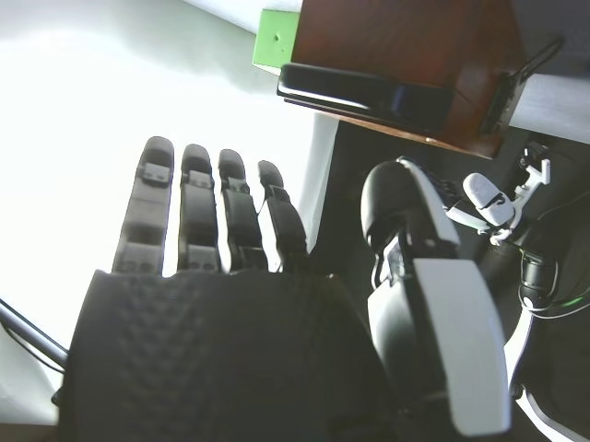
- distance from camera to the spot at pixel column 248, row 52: 0.547 meters
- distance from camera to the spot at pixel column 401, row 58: 0.193 meters
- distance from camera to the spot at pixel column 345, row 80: 0.200 meters
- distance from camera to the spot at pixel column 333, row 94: 0.205 meters
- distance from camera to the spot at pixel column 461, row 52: 0.177 meters
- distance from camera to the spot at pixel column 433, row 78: 0.184 meters
